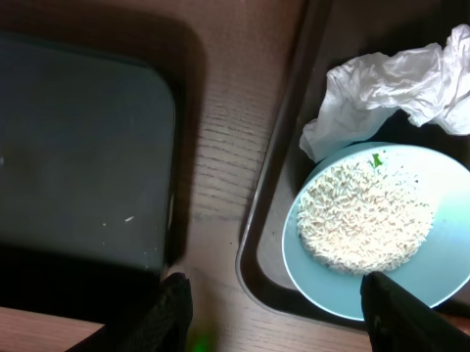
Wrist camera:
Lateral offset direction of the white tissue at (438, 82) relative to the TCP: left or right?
right
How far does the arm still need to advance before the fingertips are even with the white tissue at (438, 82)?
about 9.4 cm
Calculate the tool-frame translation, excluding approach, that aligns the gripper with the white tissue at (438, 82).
8.4 cm right and 4.5 cm up
